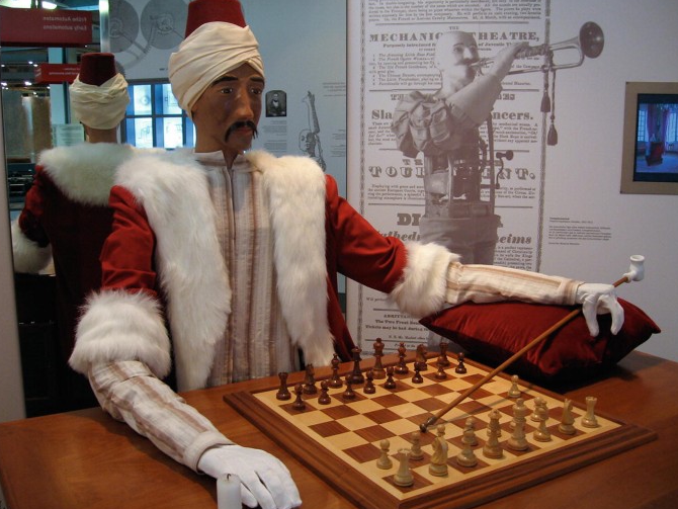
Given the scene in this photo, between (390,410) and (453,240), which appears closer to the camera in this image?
(390,410)

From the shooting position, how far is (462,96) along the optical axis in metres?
3.03

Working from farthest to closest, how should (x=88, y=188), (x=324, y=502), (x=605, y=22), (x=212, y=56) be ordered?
(x=605, y=22) > (x=88, y=188) > (x=212, y=56) > (x=324, y=502)

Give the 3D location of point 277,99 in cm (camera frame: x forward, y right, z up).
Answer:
(314, -30, 75)

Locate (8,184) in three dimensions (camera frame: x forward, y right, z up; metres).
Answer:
(2.07, -1.05, 0.22)

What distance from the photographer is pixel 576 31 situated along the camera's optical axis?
9.60 feet

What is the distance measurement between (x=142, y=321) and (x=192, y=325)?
0.65 feet

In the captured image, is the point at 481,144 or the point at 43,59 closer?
the point at 43,59

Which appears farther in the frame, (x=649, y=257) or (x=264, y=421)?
(x=649, y=257)

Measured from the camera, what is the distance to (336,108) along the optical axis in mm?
3133

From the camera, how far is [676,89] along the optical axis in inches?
114

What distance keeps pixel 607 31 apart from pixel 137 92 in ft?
6.76

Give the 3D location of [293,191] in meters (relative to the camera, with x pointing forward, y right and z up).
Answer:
(1.82, -0.13, 0.18)

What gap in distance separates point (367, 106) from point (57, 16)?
144 centimetres

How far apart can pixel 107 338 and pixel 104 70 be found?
1.17m

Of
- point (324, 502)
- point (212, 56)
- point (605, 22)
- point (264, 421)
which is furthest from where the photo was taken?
point (605, 22)

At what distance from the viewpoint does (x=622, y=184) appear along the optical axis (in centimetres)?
298

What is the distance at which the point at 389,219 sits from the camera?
318 cm

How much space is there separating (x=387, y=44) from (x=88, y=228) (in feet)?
5.55

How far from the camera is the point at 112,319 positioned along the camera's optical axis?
1424 mm

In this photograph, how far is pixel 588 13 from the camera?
292 cm

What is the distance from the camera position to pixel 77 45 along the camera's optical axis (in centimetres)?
221

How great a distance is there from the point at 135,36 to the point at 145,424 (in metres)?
1.77
